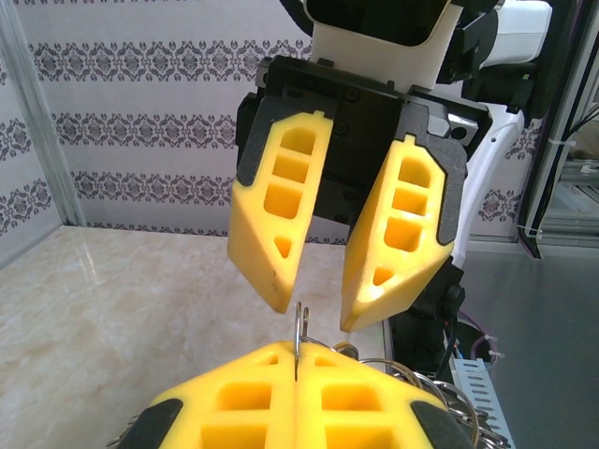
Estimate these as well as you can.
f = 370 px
What distance separates the point at [229, 66] from the camera?

approximately 680 mm

How far is the point at [259, 417] from where the picture was taken?

approximately 60 mm

Farther one, the point at [387, 125] or the point at [264, 143]?

the point at [387, 125]

I'd like to know the distance between the point at [264, 143] and the point at [229, 66].

approximately 631 mm

how much behind the point at [328, 45] is the point at [564, 148]

approximately 490 mm

How far is the point at [322, 349] from where the picture was taken?

approximately 86 mm

Give an estimate of the distance between the point at [387, 125] and the point at [564, 148].

approximately 659 mm

